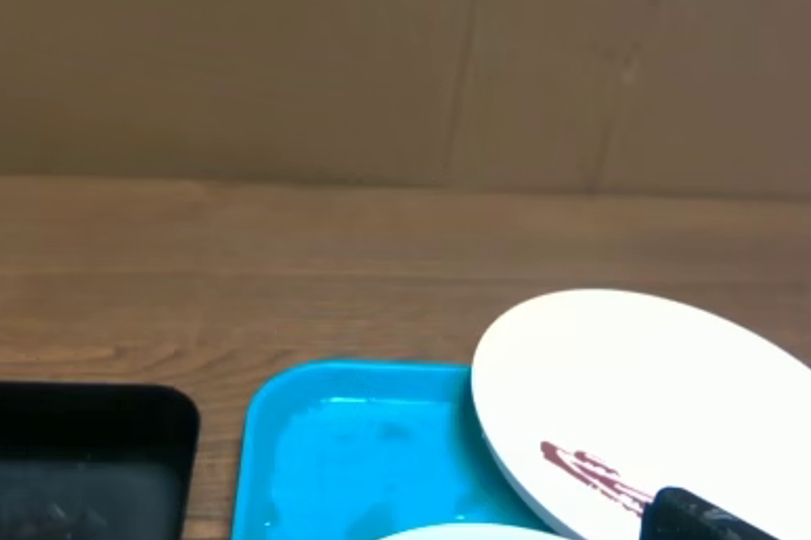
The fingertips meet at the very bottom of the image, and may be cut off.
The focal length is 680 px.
The side-to-side move that centers the gripper on the black tray near (68, 455) is 11 centimeters to the left.
In this image, the depth of the black tray near (68, 455) is roughly 31 centimeters.
